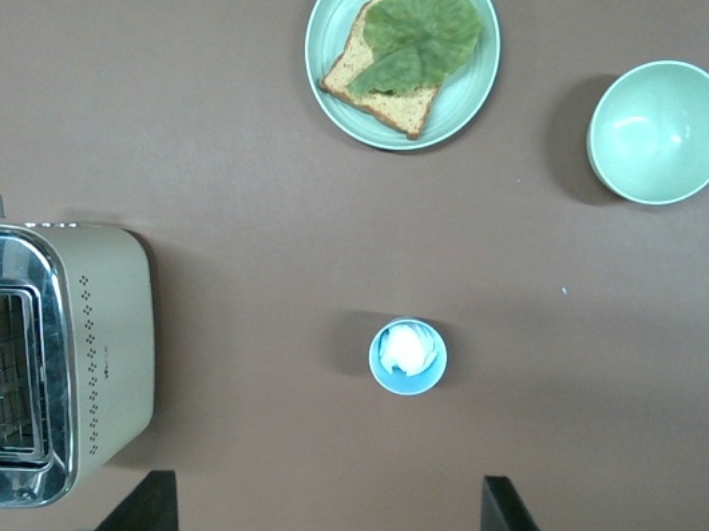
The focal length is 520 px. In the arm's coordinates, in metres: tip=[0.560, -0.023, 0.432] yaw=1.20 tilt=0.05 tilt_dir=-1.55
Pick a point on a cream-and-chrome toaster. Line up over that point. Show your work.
Cream-and-chrome toaster: at (54, 301)
Where the gripper would land: (373, 320)
Error right in the picture ≈ -0.262 m
Error up in the picture ≈ 0.044 m
Picture right, in the arm's axes = (cos(yaw), sin(yaw)) = (cos(1.20), sin(1.20)) = (0.362, 0.932)
Picture up, in the arm's axes = (-sin(yaw), cos(yaw)) = (-0.932, 0.362)
Move = error right · picture right + error up · picture up = -0.262 · (0.362, 0.932) + 0.044 · (-0.932, 0.362) = (-0.136, -0.228) m
Goal = tip + move = (0.560, -0.023) + (-0.136, -0.228) = (0.424, -0.251) m
Distance to move = √((-0.136)² + (-0.228)²) = 0.265 m
Lined up already (within 0.02 m)? 0.265 ≥ 0.02, so no
